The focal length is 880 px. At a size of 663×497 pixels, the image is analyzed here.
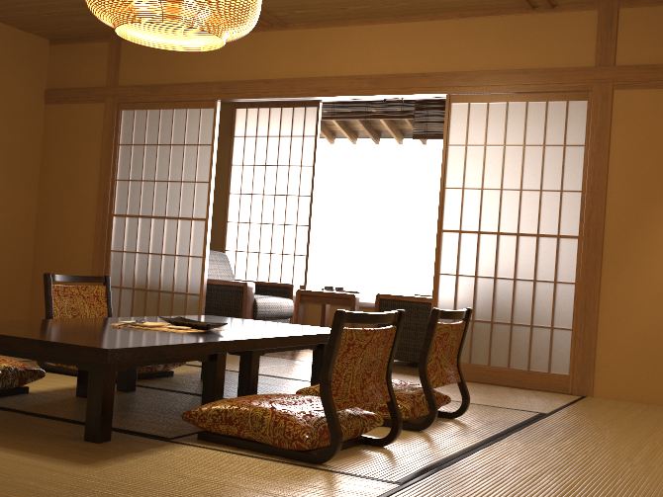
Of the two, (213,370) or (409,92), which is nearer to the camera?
(213,370)

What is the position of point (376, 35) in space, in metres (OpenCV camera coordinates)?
(0.32, -1.53, 6.27)

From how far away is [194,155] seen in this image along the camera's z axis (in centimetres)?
1059

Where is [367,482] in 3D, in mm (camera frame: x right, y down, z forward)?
(118, 763, 2846)

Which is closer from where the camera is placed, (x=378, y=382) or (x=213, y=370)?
(x=378, y=382)

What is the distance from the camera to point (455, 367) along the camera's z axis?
4197 mm

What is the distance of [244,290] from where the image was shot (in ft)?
23.2

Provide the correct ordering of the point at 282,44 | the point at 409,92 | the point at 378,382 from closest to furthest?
the point at 378,382 → the point at 409,92 → the point at 282,44

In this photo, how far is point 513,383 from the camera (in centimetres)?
570

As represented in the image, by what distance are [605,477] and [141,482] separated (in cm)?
165

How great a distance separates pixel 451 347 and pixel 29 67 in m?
5.09

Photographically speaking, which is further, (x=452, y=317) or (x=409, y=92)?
(x=409, y=92)

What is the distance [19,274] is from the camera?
755 centimetres

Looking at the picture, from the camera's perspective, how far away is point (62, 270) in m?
7.51

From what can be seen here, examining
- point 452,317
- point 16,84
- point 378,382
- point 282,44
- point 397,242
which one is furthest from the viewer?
point 397,242

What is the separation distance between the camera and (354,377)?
3183mm

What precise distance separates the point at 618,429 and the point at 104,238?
15.0 feet

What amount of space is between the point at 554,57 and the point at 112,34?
370 cm

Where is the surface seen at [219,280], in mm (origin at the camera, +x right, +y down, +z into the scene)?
(-918, 260, 7199)

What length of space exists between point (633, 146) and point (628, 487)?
115 inches

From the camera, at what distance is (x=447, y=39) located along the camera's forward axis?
19.8ft

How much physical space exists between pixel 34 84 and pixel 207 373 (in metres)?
4.70

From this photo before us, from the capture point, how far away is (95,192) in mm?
7390
